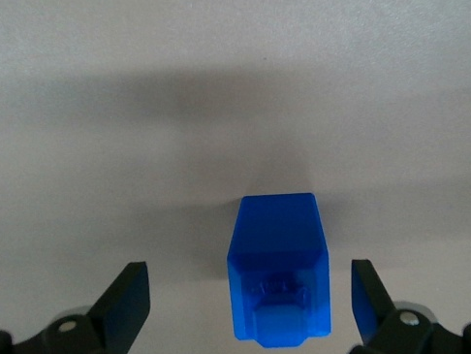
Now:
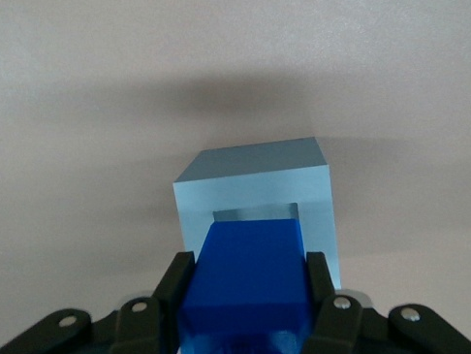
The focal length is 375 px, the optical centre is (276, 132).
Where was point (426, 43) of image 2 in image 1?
out of view
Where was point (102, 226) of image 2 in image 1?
[388, 184]
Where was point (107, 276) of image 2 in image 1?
[381, 252]
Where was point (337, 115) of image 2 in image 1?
out of view
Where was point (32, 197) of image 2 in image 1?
[299, 144]
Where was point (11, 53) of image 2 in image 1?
out of view
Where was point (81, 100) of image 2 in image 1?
[391, 7]
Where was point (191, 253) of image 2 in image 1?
on the gripper
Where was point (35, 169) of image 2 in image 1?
[310, 105]
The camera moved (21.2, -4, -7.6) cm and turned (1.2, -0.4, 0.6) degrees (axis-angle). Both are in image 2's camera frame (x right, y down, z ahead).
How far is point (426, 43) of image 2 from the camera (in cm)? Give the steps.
Match in image 1: out of view, so can't triangulate
Depth ≈ 27.1 cm
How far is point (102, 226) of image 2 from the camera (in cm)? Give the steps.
Match in image 1: (388, 184)
Lens distortion: small
With the camera's turn undone = (388, 184) rotated by (-1.2, 0.4, -0.6) degrees = (392, 191)
Parallax in x = 392 − 102 = 290 px
Pixels from centre = 392 − 276 = 116 px
Depth = (focal length × move right − pixels from centre × move ahead) ÷ parallax = (375 × 21.2 − 116 × (-7.6)) ÷ 290 = (7950 − (-881.6)) ÷ 290 = 8831.6 ÷ 290 = 30.5 cm
